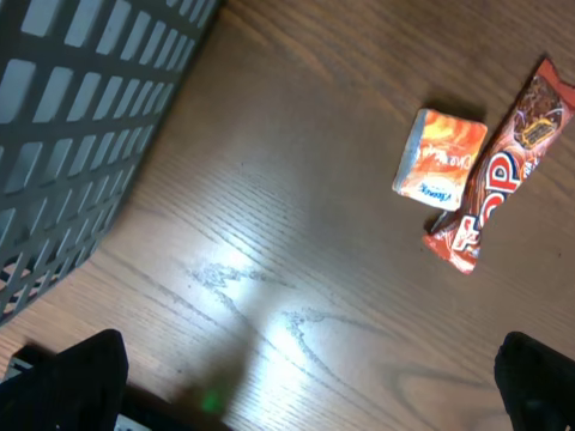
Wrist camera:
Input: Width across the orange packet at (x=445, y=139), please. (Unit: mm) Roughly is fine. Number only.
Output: 54
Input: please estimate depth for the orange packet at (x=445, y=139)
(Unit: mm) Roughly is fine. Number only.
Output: 308
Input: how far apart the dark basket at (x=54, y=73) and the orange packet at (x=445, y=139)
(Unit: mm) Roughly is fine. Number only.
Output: 260
